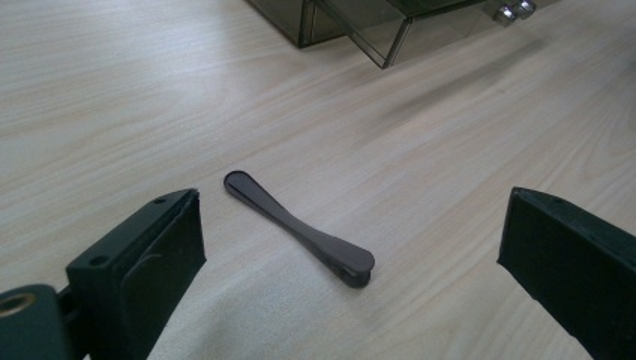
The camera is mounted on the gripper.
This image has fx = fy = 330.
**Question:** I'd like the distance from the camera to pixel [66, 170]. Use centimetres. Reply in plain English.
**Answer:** Close to 14.9 centimetres.

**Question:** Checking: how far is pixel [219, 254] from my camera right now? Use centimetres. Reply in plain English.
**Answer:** About 13.9 centimetres.

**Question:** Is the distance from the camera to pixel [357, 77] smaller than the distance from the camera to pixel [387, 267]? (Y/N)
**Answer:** N.

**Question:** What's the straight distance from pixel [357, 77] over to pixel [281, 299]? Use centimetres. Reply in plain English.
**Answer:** 15.5 centimetres or so.

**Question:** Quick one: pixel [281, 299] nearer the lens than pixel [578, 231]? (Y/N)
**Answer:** N.

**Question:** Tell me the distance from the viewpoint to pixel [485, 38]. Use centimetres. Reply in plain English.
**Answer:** Close to 28.3 centimetres.

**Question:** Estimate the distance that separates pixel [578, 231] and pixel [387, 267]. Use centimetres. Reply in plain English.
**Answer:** ~8.6 centimetres

